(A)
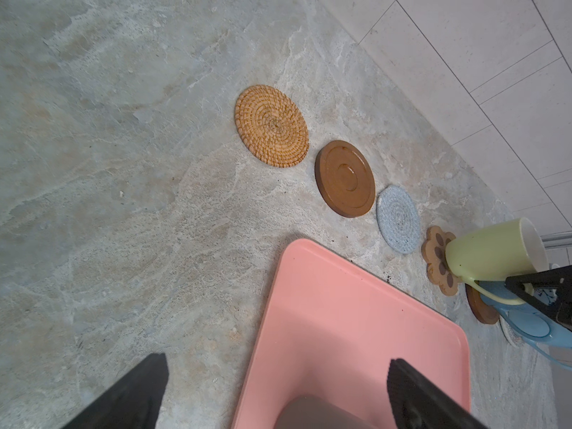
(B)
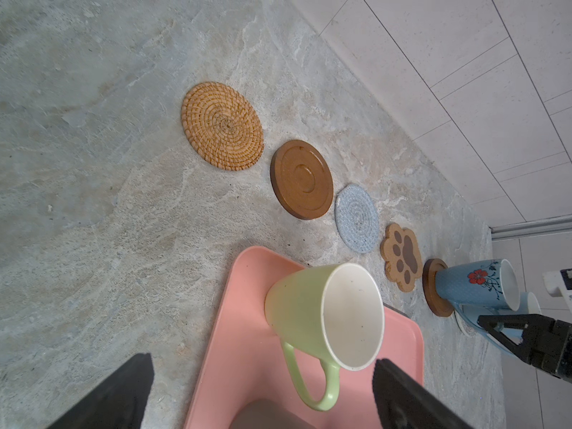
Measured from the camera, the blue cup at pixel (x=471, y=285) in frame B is 475 mm away.
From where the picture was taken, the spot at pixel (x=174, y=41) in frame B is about 286 mm away.
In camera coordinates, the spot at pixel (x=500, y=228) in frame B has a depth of 861 mm.
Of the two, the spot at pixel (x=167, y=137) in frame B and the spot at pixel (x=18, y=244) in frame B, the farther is the spot at pixel (x=167, y=137) in frame B.
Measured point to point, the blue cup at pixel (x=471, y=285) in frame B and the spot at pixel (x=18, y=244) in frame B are 636 mm apart.
